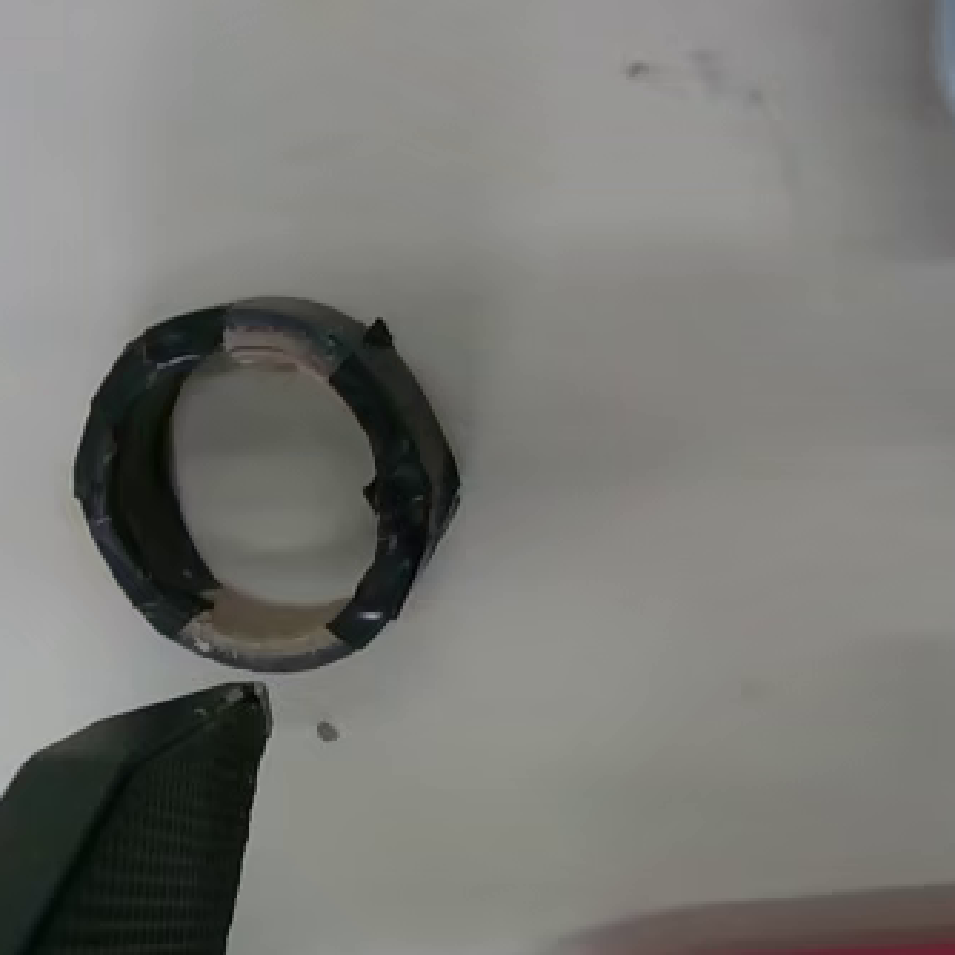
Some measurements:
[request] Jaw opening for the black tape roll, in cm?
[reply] roughly 4 cm
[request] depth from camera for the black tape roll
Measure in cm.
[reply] roughly 14 cm
